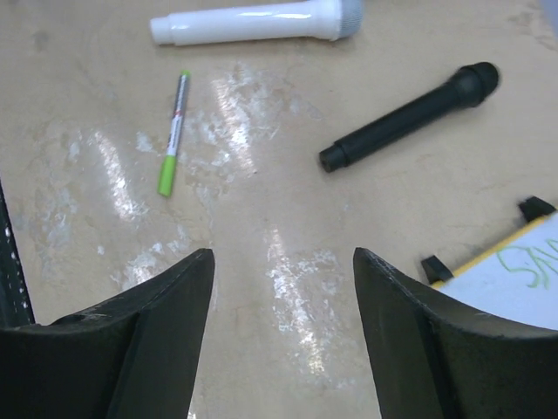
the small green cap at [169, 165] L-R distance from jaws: left by 11.9 centimetres
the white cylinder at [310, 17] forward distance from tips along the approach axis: 32.4 centimetres
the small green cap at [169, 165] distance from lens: 35.2 centimetres
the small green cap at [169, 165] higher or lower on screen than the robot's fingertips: higher
